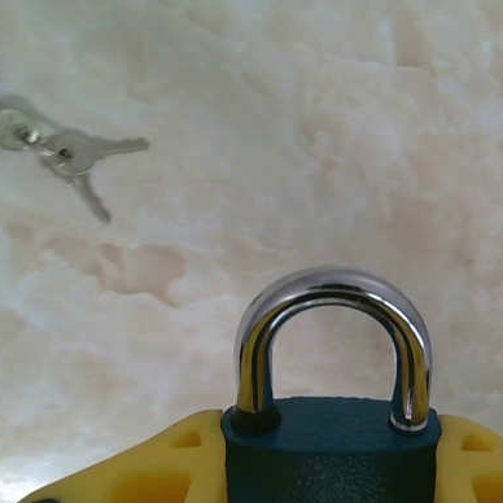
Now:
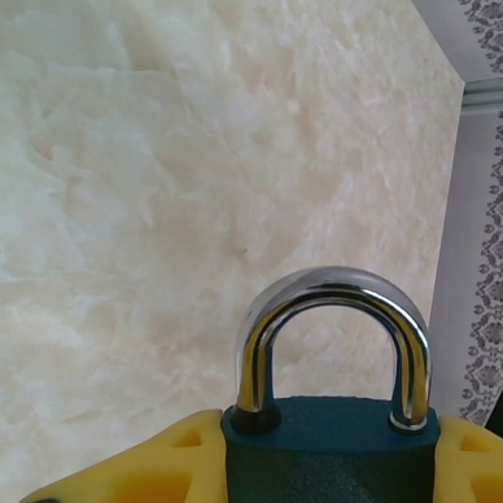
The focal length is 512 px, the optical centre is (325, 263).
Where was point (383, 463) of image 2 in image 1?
on the gripper
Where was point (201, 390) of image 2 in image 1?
hidden
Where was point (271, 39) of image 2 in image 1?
out of view
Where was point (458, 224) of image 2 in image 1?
out of view
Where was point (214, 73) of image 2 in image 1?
[472, 74]
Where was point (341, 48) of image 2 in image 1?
out of view
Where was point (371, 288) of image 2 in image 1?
moved
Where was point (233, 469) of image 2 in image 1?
on the gripper
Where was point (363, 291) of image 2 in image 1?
moved
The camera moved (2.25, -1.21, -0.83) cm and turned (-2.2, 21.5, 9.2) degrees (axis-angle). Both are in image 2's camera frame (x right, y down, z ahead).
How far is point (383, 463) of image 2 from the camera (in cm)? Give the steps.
In image 1: it moves with the camera, so can't triangulate
Estimated depth ≈ 7.8 cm
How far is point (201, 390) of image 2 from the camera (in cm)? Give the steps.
In image 1: hidden, so can't triangulate
Estimated depth ≈ 35.3 cm
